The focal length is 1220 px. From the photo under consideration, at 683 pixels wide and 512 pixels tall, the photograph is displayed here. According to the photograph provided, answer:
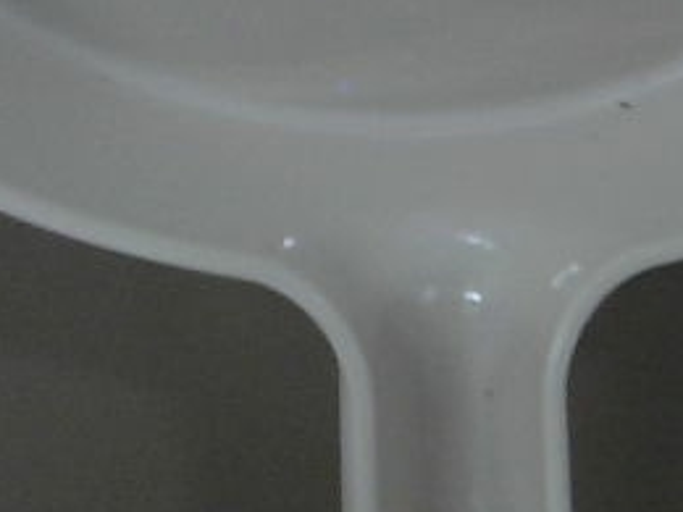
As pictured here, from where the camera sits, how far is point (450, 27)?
0.209 metres

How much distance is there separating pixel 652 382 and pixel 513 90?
0.066 m

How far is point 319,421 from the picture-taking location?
232 millimetres

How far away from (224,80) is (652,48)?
0.075 meters

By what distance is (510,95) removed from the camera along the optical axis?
8.28 inches

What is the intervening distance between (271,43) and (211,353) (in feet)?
0.191

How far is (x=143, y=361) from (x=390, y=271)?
0.179ft

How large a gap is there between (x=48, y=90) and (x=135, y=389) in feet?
0.192

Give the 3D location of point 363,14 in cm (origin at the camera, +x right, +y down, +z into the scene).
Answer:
(0.4, -4.1, 20.8)

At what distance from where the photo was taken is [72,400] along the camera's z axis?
0.229 m

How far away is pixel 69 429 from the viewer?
23.0cm

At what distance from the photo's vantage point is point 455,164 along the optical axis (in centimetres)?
20.6

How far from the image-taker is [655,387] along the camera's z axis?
0.235 metres

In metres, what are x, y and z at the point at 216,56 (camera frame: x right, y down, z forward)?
(-0.021, -0.034, 0.210)

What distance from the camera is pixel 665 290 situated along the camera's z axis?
0.230 m

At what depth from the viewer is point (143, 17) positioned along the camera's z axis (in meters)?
0.208

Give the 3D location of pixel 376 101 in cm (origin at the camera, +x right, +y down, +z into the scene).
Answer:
(0.6, -2.7, 21.1)

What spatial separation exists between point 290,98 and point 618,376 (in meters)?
0.083
